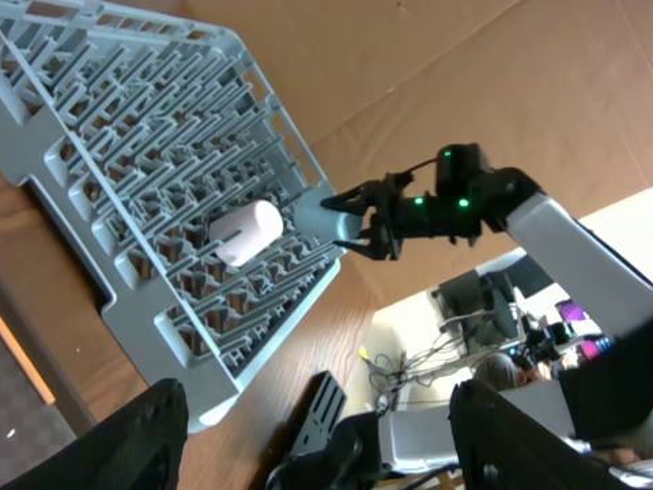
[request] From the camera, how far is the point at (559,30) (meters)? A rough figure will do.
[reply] That's 0.75 m.
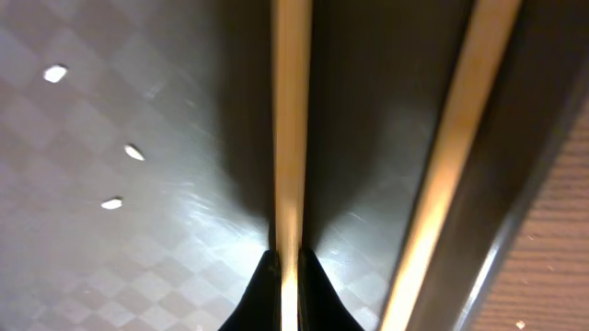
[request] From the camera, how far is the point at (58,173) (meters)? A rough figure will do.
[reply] That's 0.09 m.
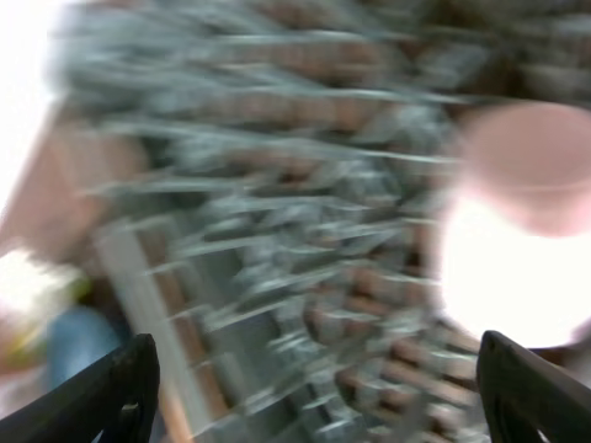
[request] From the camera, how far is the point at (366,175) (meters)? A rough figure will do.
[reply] That's 0.26 m.
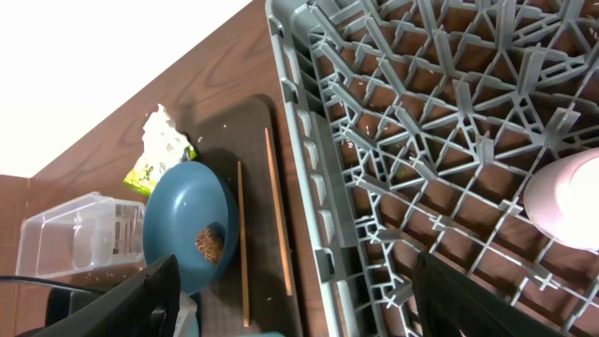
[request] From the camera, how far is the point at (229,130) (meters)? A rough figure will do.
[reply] That's 0.51 m.
